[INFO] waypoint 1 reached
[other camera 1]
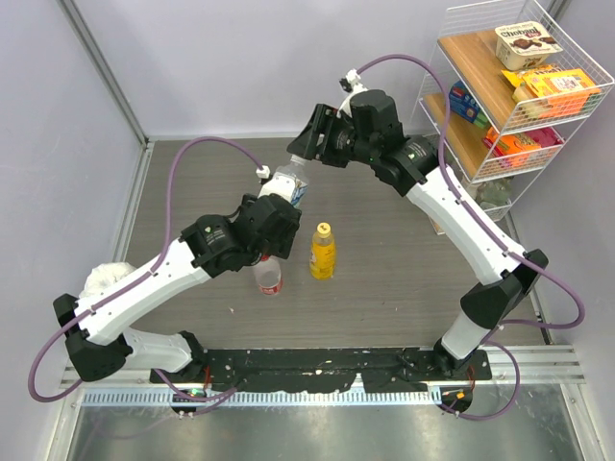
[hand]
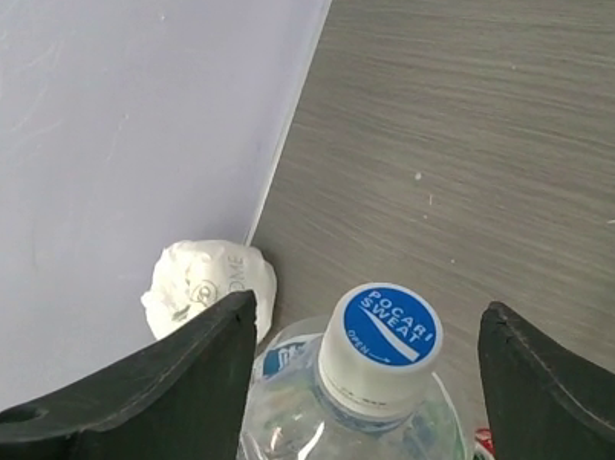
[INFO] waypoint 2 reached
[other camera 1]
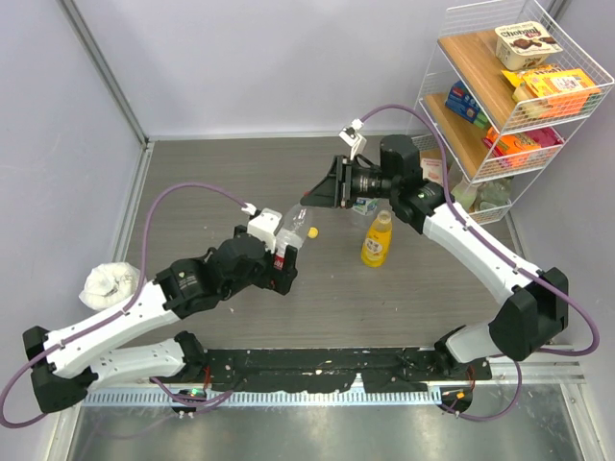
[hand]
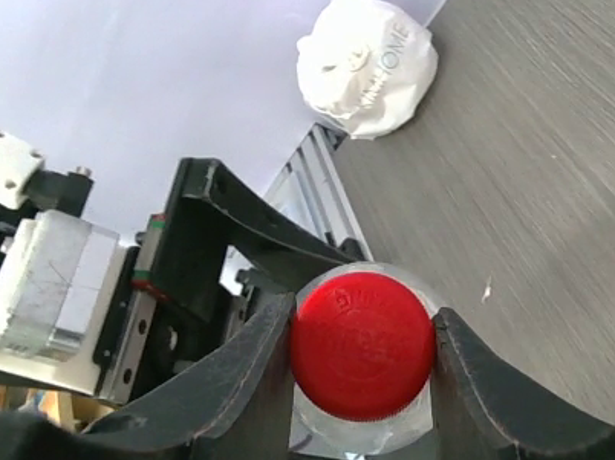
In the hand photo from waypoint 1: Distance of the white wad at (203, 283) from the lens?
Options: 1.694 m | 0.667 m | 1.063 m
0.667 m

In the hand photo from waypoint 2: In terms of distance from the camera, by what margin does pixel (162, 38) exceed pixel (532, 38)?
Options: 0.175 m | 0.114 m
0.175 m

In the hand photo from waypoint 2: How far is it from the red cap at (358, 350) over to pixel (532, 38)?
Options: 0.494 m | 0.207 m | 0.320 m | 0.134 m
0.494 m

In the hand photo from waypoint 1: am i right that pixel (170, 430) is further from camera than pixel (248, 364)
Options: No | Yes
No

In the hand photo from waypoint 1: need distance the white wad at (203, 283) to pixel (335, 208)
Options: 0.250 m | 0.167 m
0.167 m

